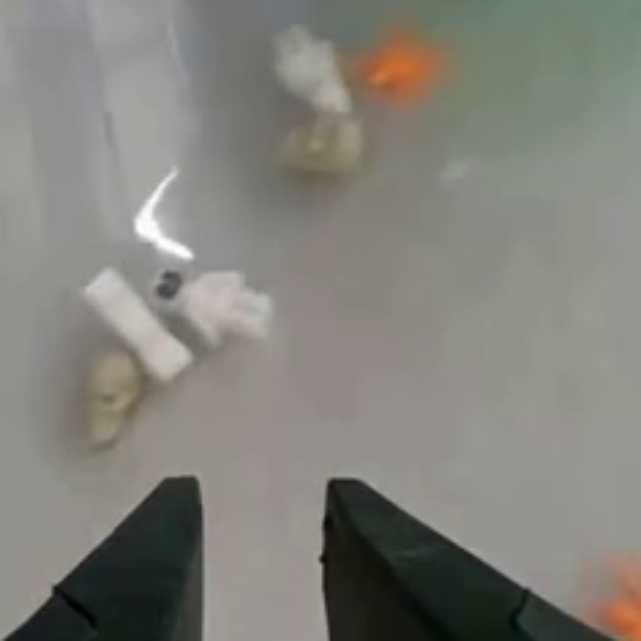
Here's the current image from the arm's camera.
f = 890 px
Q: How far away does the orange spider at pixel x=405, y=66 sit from the point where this was shot in inches?
A: The camera is 10.3 in from the orange spider at pixel x=405, y=66.
Q: how wide would u say the orange spider at pixel x=405, y=66 is
Measure in inches.
A: Something like 0.8 in.
